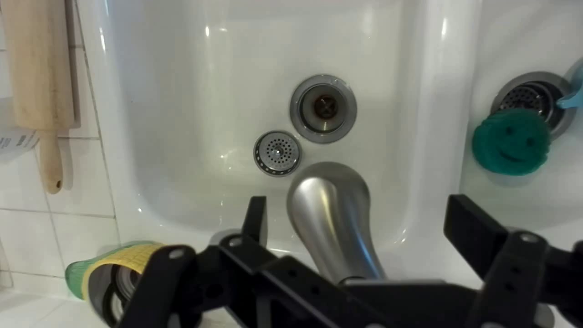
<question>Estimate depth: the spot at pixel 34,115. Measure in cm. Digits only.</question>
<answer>39.1</answer>
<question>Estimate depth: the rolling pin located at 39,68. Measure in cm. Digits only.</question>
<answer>37.9</answer>
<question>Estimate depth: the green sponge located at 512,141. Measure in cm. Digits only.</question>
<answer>48.5</answer>
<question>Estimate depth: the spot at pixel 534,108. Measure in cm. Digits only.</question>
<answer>49.9</answer>
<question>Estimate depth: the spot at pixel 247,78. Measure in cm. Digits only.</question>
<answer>57.1</answer>
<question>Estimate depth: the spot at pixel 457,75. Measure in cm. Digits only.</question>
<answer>35.3</answer>
